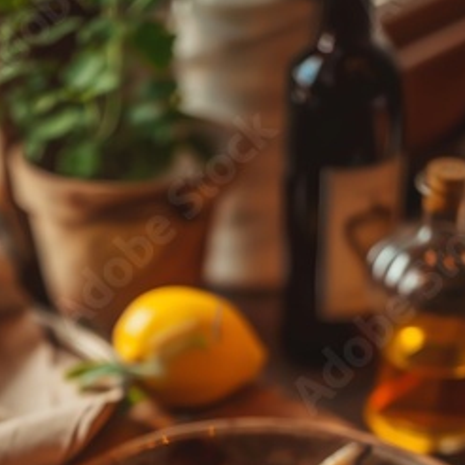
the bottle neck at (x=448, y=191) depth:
109 cm
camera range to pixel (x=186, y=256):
120 cm
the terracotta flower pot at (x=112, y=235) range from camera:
118 cm
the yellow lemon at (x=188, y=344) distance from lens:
110 cm
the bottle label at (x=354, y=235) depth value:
116 cm
